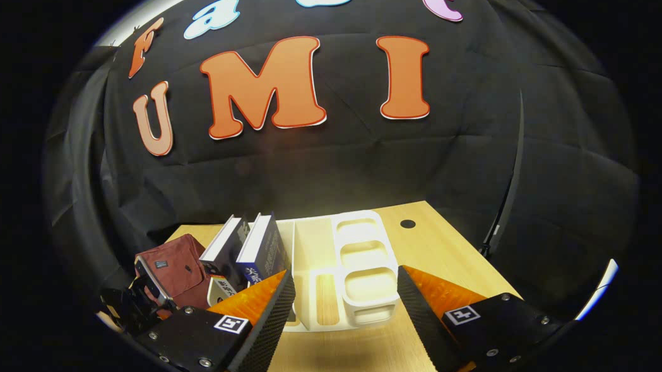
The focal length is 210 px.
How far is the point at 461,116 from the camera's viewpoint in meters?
0.537

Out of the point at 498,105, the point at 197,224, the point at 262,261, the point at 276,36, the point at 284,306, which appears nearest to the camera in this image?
the point at 284,306

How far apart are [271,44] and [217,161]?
0.434 metres

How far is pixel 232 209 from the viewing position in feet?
2.276

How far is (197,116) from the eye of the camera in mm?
480

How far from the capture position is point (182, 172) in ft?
1.891

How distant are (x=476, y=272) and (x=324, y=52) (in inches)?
30.17

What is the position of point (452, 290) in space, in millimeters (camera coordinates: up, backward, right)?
(-74, -93, 74)

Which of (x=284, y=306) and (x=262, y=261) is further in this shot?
(x=262, y=261)

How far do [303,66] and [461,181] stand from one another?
27.38 inches

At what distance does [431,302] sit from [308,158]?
55.0cm

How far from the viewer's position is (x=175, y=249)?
44.4cm

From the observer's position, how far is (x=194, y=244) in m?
0.458

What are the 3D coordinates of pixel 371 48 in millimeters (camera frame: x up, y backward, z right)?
(420, -419, 106)

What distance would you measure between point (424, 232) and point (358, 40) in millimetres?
675

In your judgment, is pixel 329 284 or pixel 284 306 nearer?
pixel 284 306

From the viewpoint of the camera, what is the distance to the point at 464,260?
0.431 m

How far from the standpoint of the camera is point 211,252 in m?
0.271

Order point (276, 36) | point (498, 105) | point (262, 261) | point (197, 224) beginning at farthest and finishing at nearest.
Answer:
point (197, 224)
point (498, 105)
point (276, 36)
point (262, 261)

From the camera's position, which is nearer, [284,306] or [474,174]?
[284,306]

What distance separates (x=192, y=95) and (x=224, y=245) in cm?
50.1

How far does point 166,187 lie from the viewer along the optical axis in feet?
1.892

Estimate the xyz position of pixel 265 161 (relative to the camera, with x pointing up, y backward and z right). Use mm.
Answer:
(85, -588, -197)
